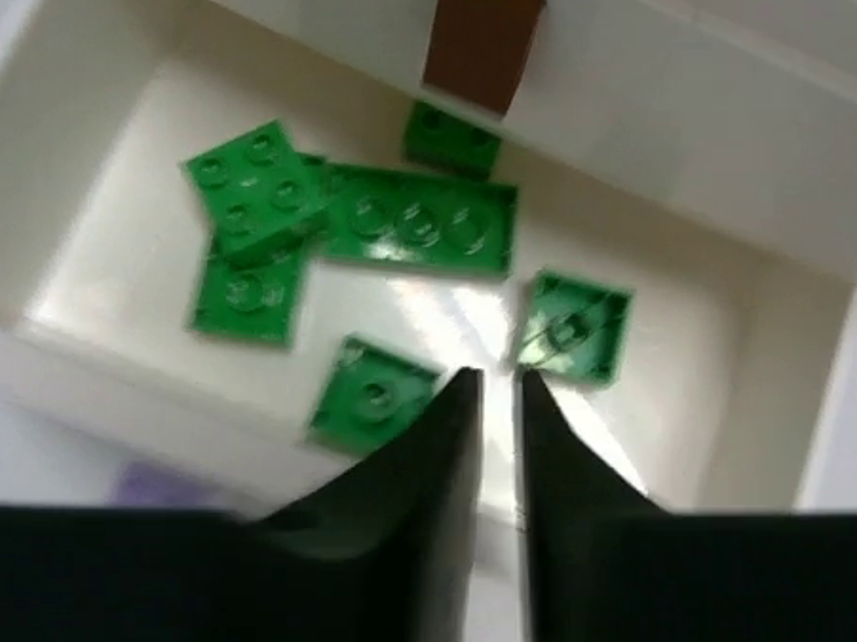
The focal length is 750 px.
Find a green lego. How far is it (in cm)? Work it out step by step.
Location: (574, 329)
Edge pixels: (527, 318), (622, 339)
Apparent span = √((622 - 527)² + (339 - 318)²) = 97 px
Real span ≈ 3.2 cm
Depth = focal length × real span / apparent span = 750 × 3.2 / 97 = 24.7 cm
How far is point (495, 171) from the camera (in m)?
0.265
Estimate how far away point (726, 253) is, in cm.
27.7
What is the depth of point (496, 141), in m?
0.252
